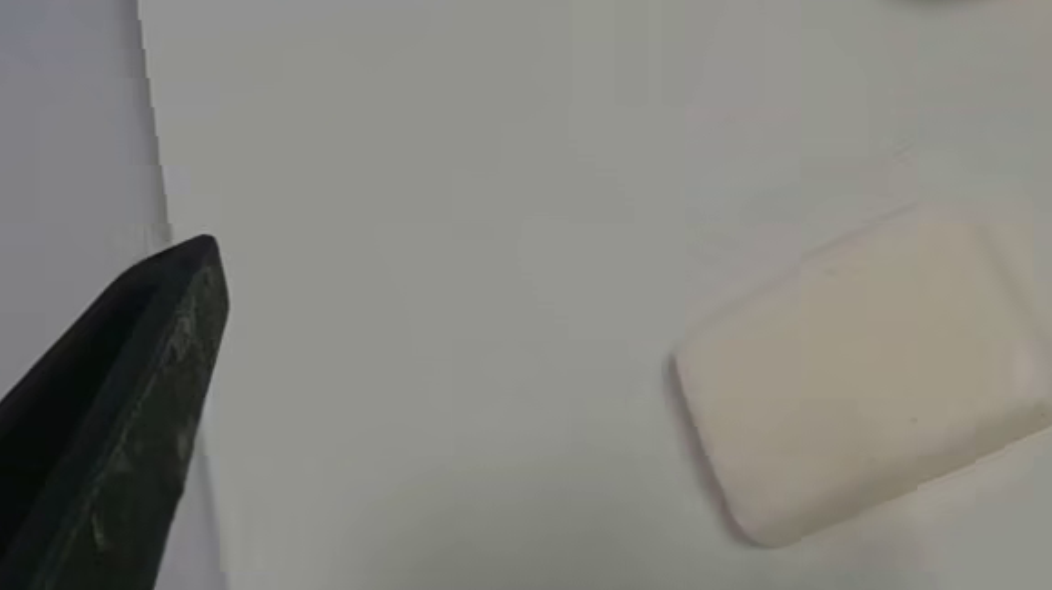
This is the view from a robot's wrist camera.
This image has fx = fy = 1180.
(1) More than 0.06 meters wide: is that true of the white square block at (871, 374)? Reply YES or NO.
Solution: YES.
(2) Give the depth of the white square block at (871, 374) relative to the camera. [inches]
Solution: 11.0 inches.
